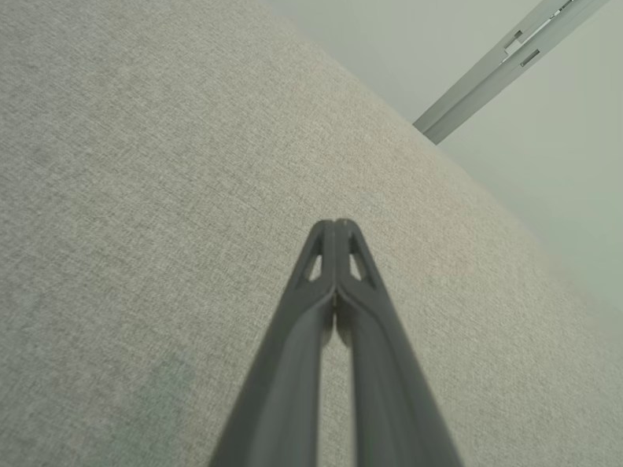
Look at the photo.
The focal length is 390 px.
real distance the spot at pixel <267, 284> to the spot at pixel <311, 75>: 22.4 cm.
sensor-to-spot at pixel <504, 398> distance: 24.9 cm.
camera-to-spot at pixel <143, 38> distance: 23.4 cm.
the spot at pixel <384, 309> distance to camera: 7.6 cm.
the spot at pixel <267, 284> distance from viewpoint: 19.1 cm.
